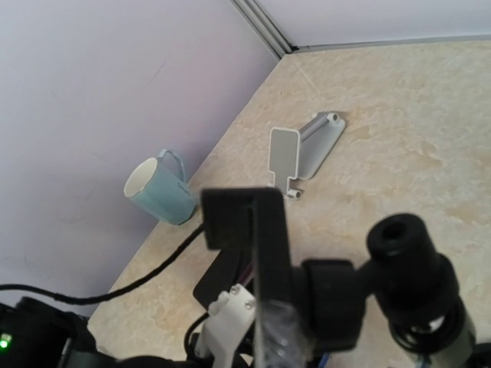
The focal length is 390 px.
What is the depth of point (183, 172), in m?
0.706
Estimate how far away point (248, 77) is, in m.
0.867
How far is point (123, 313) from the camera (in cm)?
64.8
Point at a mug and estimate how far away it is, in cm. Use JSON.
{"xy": [161, 193], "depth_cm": 63.4}
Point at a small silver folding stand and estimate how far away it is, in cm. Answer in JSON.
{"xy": [297, 151], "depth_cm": 52.4}
